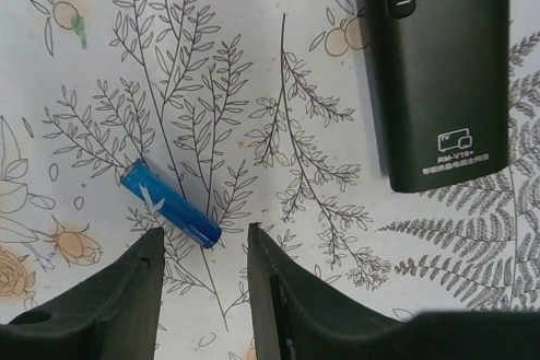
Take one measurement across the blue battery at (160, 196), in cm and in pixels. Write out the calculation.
Real size ≈ 4.4 cm
Edges: (127, 169), (215, 243)
Apparent size = √((215 − 127)² + (243 − 169)²) = 115 px
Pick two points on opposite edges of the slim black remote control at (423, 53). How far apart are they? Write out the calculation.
Real size ≈ 4.0 cm
Edges: (371, 53), (507, 53)
Apparent size = 507 − 371 = 136 px
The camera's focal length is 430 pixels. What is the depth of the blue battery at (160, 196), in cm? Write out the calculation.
Distance from the camera = focal length × real size / apparent size = 430 × 4.4 / 115 = 16.5 cm
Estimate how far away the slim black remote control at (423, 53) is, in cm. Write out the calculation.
Distance from the camera = focal length × real size / apparent size = 430 × 4.0 / 136 = 12.6 cm
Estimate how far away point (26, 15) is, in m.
0.135
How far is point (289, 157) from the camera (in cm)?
15.8
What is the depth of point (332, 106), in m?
0.149
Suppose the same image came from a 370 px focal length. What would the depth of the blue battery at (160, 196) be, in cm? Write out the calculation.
Distance from the camera = focal length × real size / apparent size = 370 × 4.4 / 115 = 14.2 cm
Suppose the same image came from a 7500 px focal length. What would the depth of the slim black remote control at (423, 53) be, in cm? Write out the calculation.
Distance from the camera = focal length × real size / apparent size = 7500 × 4.0 / 136 = 220.6 cm
